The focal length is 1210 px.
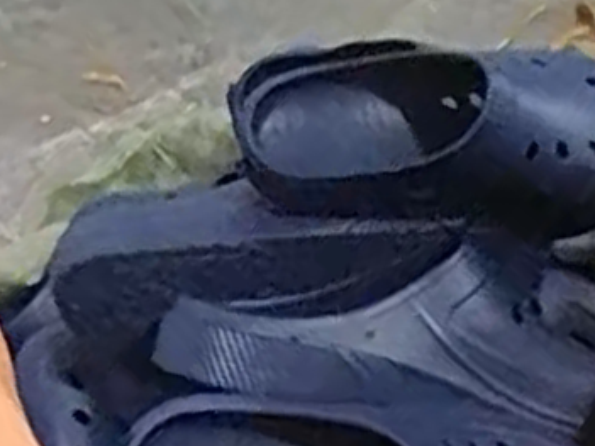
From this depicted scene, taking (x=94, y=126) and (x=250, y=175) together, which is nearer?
(x=250, y=175)

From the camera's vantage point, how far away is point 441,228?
0.72 m

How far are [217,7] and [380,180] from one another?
1.00 m

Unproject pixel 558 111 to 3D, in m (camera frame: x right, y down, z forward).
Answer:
(0.153, -0.065, 0.700)

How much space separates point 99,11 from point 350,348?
1118mm

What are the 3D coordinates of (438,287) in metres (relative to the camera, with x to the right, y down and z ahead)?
(0.082, 0.037, 0.702)

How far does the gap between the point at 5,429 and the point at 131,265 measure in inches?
14.01

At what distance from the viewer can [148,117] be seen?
151.2cm

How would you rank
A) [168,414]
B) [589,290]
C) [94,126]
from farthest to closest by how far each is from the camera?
[94,126] → [589,290] → [168,414]

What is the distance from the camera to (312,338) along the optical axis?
0.68 meters

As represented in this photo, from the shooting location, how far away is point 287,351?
67.6 cm

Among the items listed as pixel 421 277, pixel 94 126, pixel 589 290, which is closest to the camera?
pixel 421 277

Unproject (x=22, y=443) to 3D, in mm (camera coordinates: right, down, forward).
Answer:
(-85, 68, 383)

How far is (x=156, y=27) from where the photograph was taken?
168.1 centimetres

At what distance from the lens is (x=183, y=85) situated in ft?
5.19

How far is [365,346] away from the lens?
2.249ft

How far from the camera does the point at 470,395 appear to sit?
677mm

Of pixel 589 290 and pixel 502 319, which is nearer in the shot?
pixel 502 319

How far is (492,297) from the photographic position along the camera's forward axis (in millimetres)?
711

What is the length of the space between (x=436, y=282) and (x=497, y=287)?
0.04 meters

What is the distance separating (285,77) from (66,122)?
838 mm

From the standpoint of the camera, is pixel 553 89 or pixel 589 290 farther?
pixel 589 290

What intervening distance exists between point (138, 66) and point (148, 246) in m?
0.90
